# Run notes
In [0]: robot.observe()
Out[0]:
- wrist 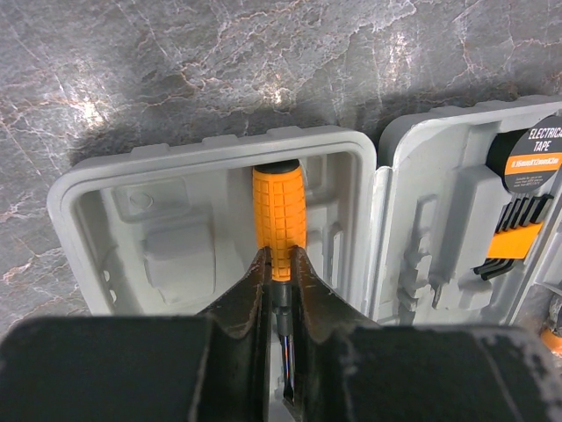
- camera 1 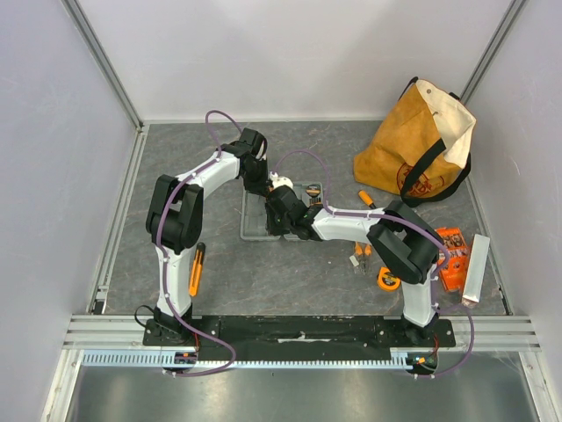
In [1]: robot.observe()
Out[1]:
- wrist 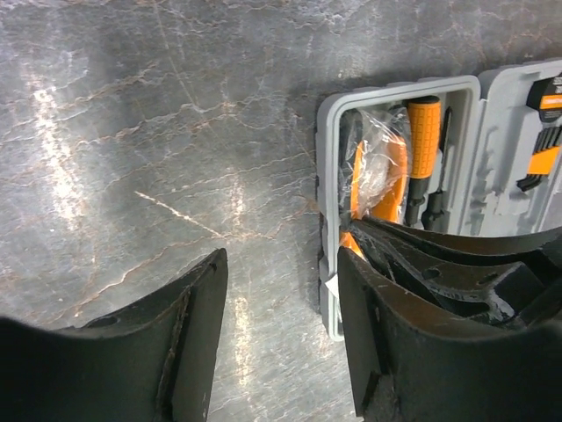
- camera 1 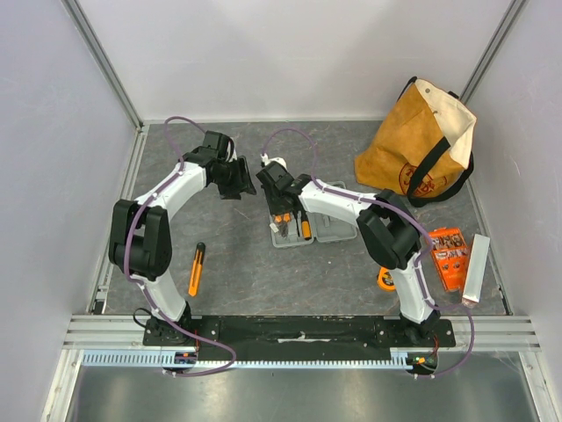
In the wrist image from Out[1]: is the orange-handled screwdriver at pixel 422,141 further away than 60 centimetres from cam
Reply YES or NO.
NO.
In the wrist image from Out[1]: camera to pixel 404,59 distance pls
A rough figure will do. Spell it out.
Twenty-three centimetres.
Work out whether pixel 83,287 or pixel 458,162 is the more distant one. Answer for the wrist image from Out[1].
Pixel 458,162.
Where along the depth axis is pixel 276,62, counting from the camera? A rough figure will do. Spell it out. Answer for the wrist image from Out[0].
Thirteen centimetres.
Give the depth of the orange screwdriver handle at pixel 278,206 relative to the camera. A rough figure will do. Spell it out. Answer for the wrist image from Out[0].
Fourteen centimetres.
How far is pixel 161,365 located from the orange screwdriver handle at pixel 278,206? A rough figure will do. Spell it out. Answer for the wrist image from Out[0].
Eleven centimetres.
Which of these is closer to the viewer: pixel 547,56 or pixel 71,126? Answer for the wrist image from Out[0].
Pixel 71,126.
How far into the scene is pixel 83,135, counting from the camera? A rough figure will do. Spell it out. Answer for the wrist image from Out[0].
Thirteen centimetres.
